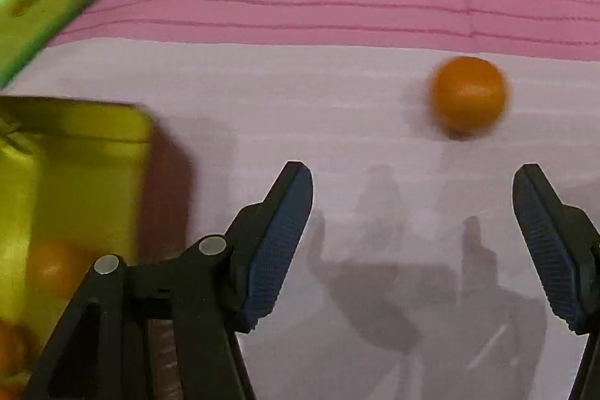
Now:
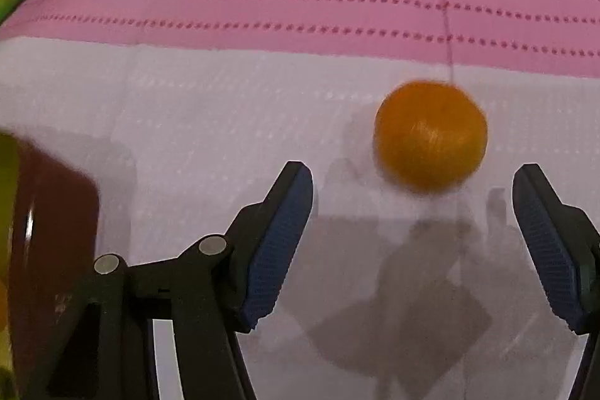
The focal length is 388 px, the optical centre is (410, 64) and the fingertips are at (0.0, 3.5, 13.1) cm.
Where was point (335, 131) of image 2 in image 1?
[395, 99]
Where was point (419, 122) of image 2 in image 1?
[466, 81]
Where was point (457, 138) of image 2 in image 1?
[492, 93]
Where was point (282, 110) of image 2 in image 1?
[352, 86]
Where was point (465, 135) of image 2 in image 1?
[497, 92]
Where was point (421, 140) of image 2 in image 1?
[468, 94]
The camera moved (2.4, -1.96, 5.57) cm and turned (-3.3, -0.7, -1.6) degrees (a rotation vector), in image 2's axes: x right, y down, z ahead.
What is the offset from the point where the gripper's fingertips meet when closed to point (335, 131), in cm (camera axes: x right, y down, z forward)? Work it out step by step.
Same point in image 1: (395, 99)
Lens distortion: small
With the camera's turn undone = (395, 99) rotated by (3.3, 0.7, 1.6) degrees = (399, 76)
Shift in x = 399 - 335 = 64 px
Pixels from centre = 399 - 410 = -11 px
Depth = (focal length * move right - pixels from centre * move ahead) / shift = (388 * 2.4 - (-11) * 5.57) / 64 = (931.2 - (-61.27)) / 64 = 992.47 / 64 = 15.5 cm
Right of the camera = (x - centre x) * depth / focal length = (335 - 410) * 15.5 / 388 = -3.0 cm
Down from the camera = (y - centre y) * depth / focal length = (131 - 64) * 15.5 / 388 = 2.7 cm
Offset = (right, down, depth) - fingertips = (-3.0, 2.7, 15.5) - (0.0, 3.5, 13.1) = (-3.0, -0.8, 2.4) cm
Would closing now pinch that exact spot? no
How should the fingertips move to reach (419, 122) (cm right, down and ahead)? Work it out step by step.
Same point in image 1: (466, 81)
Lens distortion: small
With the camera's turn undone = (466, 81) rotated by (3.3, 0.7, 1.6) degrees = (471, 60)
Shift in y = 60 - 122 = -62 px
Pixels from centre = 60 - 64 = -4 px
Depth = (focal length * move down - pixels from centre * move ahead) / shift = (388 * (-1.96) - (-4) * 5.57) / (-62) = (-760.48 - (-22.28)) / (-62) = -738.2 / (-62) = 11.9 cm
Right of the camera = (x - centre x) * depth / focal length = (419 - 410) * 11.9 / 388 = 0.3 cm
Down from the camera = (y - centre y) * depth / focal length = (122 - 64) * 11.9 / 388 = 1.8 cm
Offset = (right, down, depth) - fingertips = (0.3, 1.8, 11.9) - (0.0, 3.5, 13.1) = (0.3, -1.7, -1.2) cm
Would closing now pinch that exact spot? no
